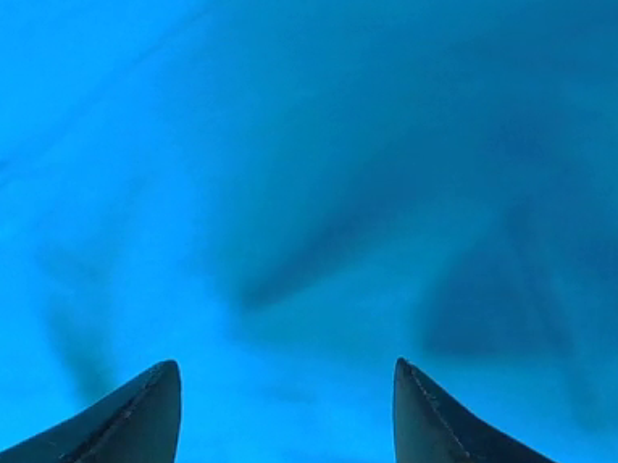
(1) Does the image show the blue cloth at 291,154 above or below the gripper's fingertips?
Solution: above
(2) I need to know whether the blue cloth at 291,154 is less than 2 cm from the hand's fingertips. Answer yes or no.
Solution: no
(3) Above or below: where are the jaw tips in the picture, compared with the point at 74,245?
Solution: below
